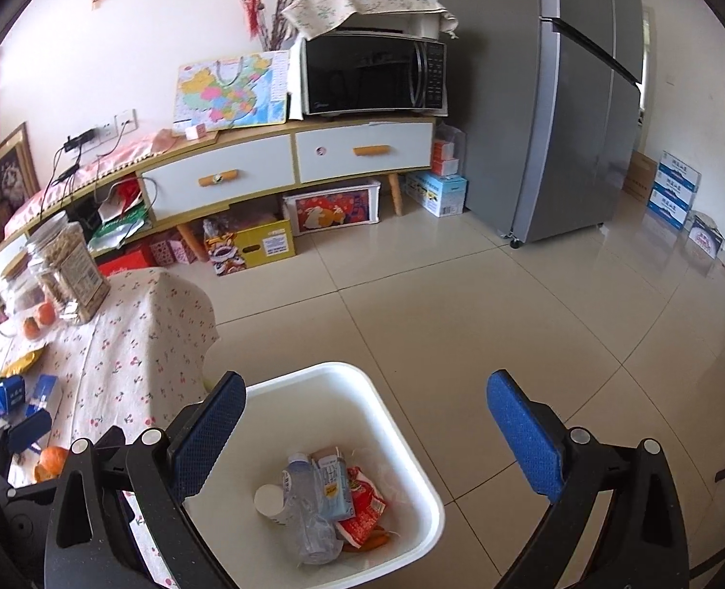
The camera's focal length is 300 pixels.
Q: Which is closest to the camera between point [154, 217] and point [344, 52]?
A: point [344, 52]
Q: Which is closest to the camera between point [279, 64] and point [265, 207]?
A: point [279, 64]
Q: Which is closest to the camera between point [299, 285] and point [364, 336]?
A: point [364, 336]
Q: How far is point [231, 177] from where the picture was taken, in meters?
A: 0.778 m
